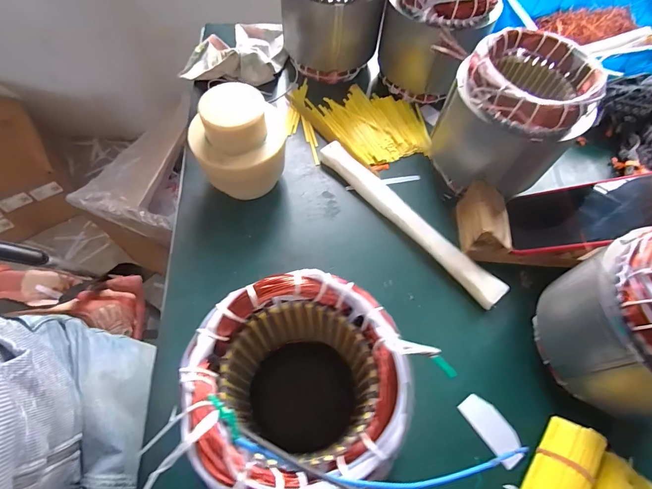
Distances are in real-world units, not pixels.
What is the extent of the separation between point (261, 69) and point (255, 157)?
228 mm

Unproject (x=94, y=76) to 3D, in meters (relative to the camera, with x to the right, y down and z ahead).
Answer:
(-0.809, -0.589, 1.239)

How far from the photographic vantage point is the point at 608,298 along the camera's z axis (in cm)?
30.5

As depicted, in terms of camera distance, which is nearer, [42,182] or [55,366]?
[55,366]

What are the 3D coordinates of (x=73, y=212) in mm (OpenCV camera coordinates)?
(-870, -112, 1219)

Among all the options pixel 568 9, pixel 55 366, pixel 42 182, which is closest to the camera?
pixel 55 366

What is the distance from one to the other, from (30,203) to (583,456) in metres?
1.461

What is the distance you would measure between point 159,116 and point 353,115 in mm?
1118

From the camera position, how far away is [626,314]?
290mm

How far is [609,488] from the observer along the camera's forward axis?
320mm

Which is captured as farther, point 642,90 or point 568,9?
point 568,9

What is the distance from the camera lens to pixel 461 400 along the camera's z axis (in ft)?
1.231

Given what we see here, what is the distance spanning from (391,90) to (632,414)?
51.2 centimetres

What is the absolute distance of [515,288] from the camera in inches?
17.18

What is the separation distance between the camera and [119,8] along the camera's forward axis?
1.092m

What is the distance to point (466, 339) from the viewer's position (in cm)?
40.7

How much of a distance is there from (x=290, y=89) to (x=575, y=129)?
0.399 meters

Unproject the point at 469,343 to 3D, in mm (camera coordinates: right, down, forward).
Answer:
(165, 113, 405)

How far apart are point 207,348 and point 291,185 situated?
30.3 centimetres

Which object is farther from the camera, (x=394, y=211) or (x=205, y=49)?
(x=205, y=49)

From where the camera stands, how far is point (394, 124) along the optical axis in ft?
1.801

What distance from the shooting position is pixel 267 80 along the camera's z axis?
0.571 meters

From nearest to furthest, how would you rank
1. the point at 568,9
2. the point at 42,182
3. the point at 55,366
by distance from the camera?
the point at 55,366, the point at 568,9, the point at 42,182
